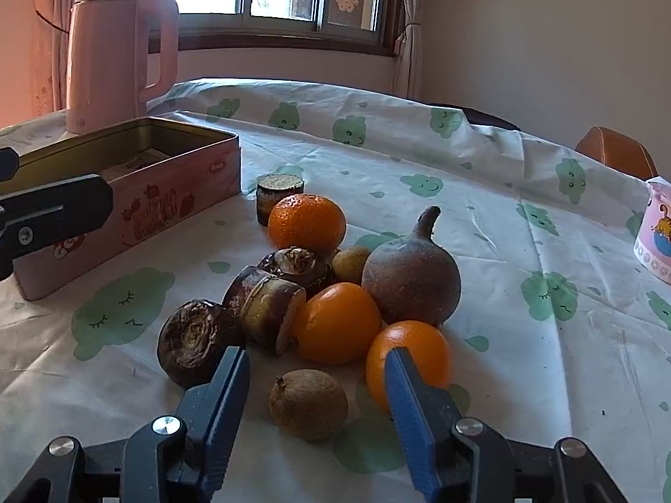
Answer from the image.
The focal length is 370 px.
How wide does the hand have to open to take the small orange near (x=338, y=325) in cm? Tell me briefly. -> roughly 4 cm
From where this photo was taken, how far away is the brown fruit near (x=308, y=400) in cm? Answer in a sentence. -> That's 12 cm.
Measure the straight-line distance from the brown fruit near (x=308, y=400) to the small orange near (x=338, y=325). Measure in cm. Tell me briefly. -> Roughly 4 cm.
